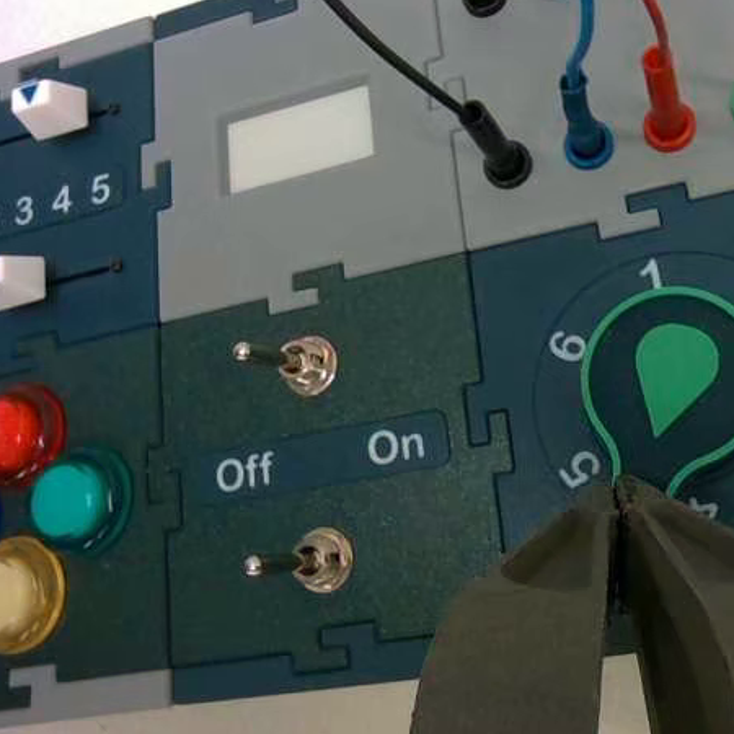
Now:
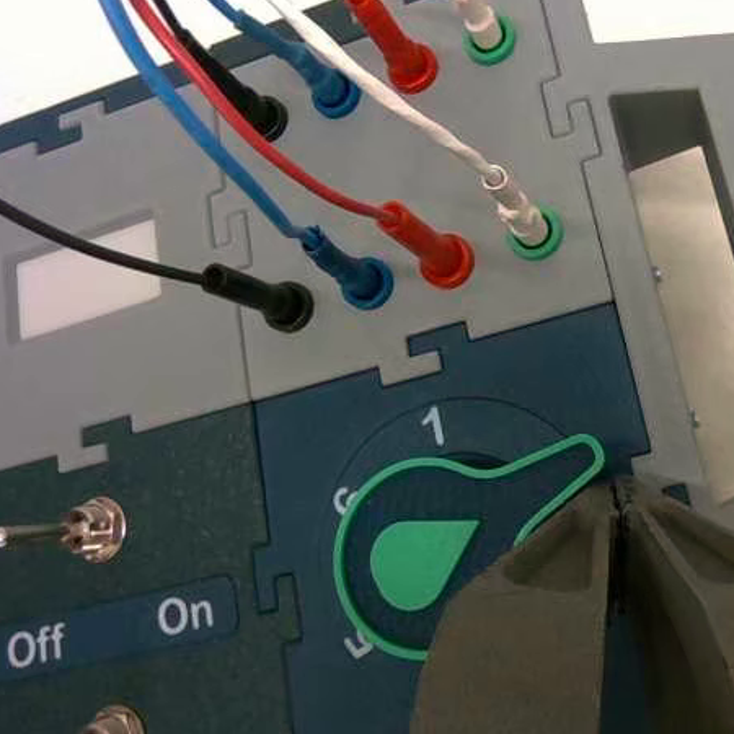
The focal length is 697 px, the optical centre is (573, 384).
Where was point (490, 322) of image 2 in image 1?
[710, 184]
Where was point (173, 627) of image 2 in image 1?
[383, 457]
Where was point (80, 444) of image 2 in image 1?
[291, 288]
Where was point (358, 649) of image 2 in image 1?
[573, 480]
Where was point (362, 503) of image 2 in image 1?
[609, 325]
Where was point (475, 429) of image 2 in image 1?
[694, 281]
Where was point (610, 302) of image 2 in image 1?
out of view
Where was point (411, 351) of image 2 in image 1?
[630, 208]
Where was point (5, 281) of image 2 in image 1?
[217, 138]
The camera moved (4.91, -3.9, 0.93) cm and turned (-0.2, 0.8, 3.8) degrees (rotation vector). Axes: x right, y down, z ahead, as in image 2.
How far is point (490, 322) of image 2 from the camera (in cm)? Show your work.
Match in image 1: (710, 184)
Lens distortion: small
Without the rotation = (710, 184) rotated by (0.2, -0.8, -3.8) degrees = (686, 174)
Parallax in x = 686 - 490 = 196 px
Pixels from centre = 686 - 573 = 113 px
Depth = (focal length * move right - pixels from centre * move ahead) / parallax = (697 * 4.91 - 113 * 0.93) / 196 = (3422.27 - 105.09) / 196 = 3317.18 / 196 = 16.9 cm
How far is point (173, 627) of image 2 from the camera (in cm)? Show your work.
Match in image 1: (383, 457)
Lens distortion: small
Without the rotation = (383, 457) rotated by (0.2, -0.8, -3.8) degrees = (378, 468)
Parallax in x = 378 - 173 = 205 px
Pixels from centre = 378 - 573 = -195 px
Depth = (focal length * move right - pixels from centre * move ahead) / parallax = (697 * 4.91 - (-195) * 0.93) / 205 = (3422.27 - (-181.35)) / 205 = 3603.62 / 205 = 17.6 cm
